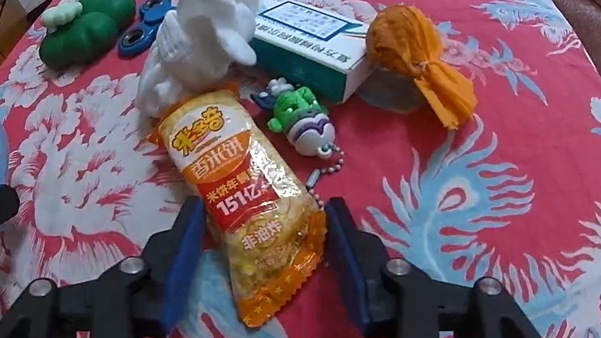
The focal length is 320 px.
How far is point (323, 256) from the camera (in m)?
0.12
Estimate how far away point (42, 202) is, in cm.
15.6
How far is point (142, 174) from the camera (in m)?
0.16
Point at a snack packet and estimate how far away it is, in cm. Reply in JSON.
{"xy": [269, 224], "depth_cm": 11.0}
